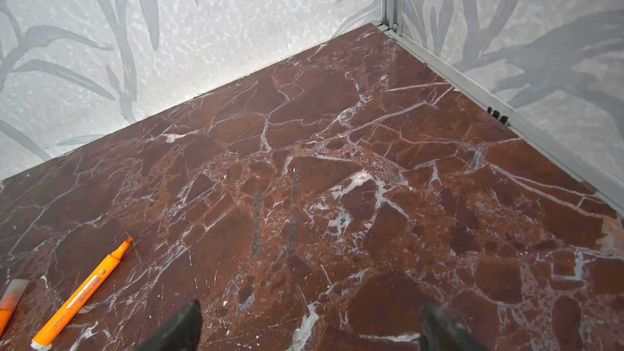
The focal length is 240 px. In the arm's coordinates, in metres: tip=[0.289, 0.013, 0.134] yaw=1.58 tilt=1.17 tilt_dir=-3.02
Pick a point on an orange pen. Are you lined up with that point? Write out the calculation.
Orange pen: pixel (45, 336)
Where the gripper would land if it went straight down: (346, 345)
Gap right in the picture ≈ -0.312 m
Gap up in the picture ≈ 0.016 m
Picture right, in the arm's axes = (cos(yaw), sin(yaw)) = (cos(1.58), sin(1.58)) = (-0.009, 1.000)
Picture up, in the arm's axes = (-sin(yaw), cos(yaw)) = (-1.000, -0.009)
Move = gap right × picture right + gap up × picture up = -0.312 × (-0.009, 1.000) + 0.016 × (-1.000, -0.009) = (-0.013, -0.312) m
Goal = tip + move = (0.289, 0.013) + (-0.013, -0.312) = (0.276, -0.299) m
Distance to move = √((-0.013)² + (-0.312)²) = 0.312 m
Lined up (within 0.02 m)? 0.312 ≥ 0.02, so no
